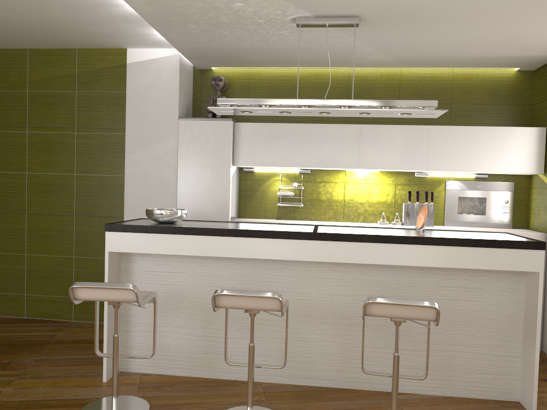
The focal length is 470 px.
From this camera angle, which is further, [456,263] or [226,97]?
[226,97]

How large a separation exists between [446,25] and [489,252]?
1.71 m

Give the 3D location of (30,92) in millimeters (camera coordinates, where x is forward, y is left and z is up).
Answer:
(4797, 2464, 1139)

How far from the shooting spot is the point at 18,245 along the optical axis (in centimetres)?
487

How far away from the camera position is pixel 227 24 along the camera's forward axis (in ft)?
11.9

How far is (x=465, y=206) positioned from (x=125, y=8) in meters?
3.63

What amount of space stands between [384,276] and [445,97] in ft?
7.76

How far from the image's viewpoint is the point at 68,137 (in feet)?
15.6

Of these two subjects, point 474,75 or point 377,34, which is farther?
point 474,75

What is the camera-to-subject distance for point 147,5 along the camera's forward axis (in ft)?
10.8

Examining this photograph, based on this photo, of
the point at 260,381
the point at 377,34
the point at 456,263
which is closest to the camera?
the point at 456,263

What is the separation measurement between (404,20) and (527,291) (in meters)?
2.08

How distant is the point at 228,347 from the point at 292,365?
484 millimetres

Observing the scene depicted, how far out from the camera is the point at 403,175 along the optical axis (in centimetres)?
488

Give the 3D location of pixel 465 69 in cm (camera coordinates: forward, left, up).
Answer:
(478, -194, 137)

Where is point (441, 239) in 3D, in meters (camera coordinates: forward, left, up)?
(3.09, -1.10, -0.23)

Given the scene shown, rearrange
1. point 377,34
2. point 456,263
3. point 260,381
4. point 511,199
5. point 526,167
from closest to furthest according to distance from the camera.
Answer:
point 456,263 → point 260,381 → point 377,34 → point 526,167 → point 511,199

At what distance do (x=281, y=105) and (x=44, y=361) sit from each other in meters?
2.72

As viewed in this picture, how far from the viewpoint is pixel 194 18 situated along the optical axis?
3.54m

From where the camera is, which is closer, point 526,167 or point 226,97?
point 526,167

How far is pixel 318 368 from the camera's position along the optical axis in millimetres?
3419

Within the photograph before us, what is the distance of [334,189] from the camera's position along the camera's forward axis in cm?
496

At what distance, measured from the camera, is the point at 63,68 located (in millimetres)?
4749
